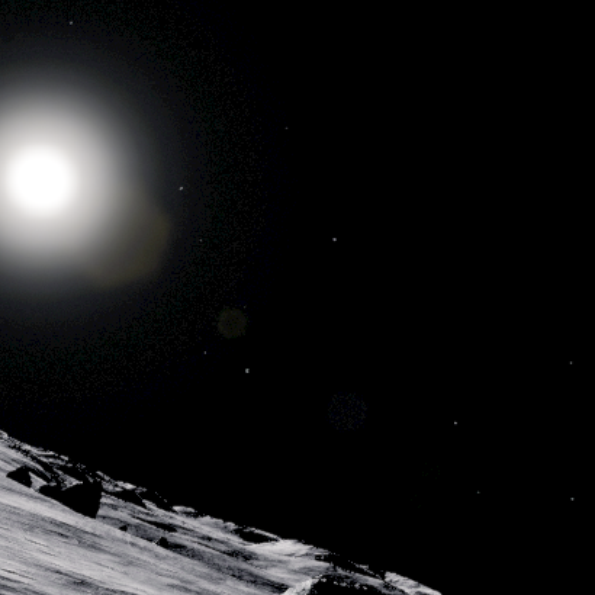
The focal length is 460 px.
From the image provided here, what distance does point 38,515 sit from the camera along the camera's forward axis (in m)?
41.9

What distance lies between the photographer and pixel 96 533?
46.4 m

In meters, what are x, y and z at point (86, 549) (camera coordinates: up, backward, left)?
(-20.10, -33.45, 16.69)

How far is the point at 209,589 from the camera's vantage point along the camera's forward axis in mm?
37839

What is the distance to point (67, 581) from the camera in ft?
65.7

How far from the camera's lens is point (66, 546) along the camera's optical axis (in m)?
31.1

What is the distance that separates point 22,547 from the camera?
958 inches

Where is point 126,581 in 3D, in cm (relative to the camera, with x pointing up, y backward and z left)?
(-1819, -2671, 1085)

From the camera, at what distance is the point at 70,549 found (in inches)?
1207

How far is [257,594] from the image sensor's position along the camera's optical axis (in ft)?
155

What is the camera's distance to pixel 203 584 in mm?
39974
